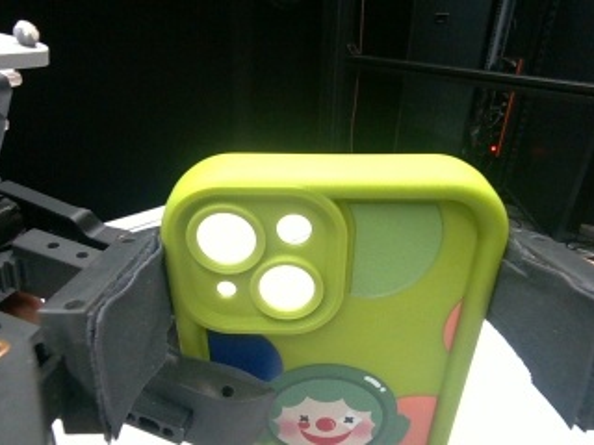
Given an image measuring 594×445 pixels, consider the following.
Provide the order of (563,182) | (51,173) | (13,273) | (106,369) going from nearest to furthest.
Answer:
(106,369) → (13,273) → (51,173) → (563,182)

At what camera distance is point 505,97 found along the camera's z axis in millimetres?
1767

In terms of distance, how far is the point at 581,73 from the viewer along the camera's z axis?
1.342m

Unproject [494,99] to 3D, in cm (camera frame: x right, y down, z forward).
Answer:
(87.0, -54.4, 177.6)

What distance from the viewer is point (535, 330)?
0.076m

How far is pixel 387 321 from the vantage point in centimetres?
9.1

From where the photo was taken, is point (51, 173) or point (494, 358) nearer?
point (494, 358)

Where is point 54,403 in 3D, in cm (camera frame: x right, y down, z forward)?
(-3.4, 2.6, 5.6)

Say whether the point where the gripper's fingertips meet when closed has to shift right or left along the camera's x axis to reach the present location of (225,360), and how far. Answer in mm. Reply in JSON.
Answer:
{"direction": "left", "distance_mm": 25}

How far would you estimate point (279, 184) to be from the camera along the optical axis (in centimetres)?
7.9

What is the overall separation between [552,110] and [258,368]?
6.083 ft

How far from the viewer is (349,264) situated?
85mm

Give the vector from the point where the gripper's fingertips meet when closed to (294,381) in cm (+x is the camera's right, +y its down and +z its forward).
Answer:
(-0.8, 3.8, 0.2)

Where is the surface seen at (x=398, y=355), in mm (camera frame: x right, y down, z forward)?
(24, 31, 94)

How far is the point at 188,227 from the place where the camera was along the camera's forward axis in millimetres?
83

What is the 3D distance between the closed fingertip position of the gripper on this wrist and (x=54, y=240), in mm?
91

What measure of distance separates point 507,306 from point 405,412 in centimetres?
4.0

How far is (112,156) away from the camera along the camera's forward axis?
86.0cm

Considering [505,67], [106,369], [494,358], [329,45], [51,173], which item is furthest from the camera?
[505,67]

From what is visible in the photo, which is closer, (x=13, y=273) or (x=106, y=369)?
(x=106, y=369)

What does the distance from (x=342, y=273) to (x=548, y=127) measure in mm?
1857

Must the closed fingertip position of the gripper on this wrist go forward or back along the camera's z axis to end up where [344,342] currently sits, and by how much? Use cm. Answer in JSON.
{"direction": "back", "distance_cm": 1.9}

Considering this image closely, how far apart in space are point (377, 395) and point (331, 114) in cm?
133.5

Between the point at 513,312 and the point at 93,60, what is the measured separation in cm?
88.2

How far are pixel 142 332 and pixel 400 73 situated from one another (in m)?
1.244

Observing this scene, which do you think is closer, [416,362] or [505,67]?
[416,362]

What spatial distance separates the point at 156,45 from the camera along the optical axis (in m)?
0.858
